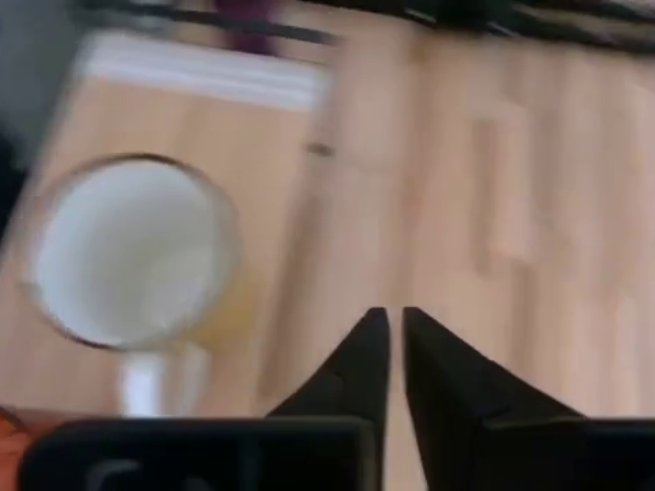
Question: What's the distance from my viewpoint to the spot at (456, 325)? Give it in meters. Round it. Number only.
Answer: 0.46

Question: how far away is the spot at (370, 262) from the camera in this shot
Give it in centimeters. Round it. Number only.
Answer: 48

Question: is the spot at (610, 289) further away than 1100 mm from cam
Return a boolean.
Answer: false

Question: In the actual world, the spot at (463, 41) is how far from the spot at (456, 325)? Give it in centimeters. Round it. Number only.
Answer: 37

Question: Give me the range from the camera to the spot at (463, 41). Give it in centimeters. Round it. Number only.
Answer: 56

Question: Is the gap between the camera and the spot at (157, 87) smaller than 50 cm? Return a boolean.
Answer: true

